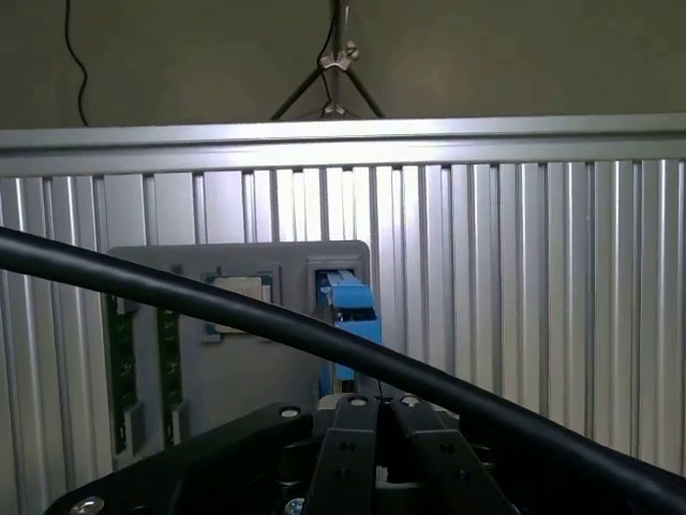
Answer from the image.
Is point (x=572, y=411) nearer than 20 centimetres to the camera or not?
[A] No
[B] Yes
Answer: A
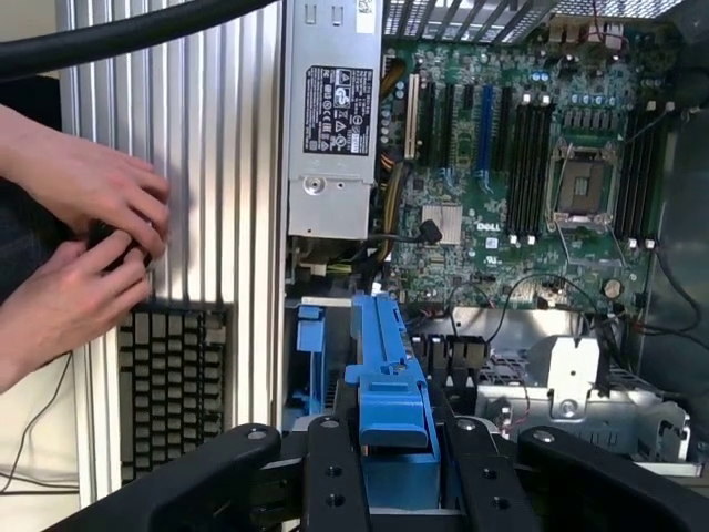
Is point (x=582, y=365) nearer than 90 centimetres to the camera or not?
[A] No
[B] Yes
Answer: B
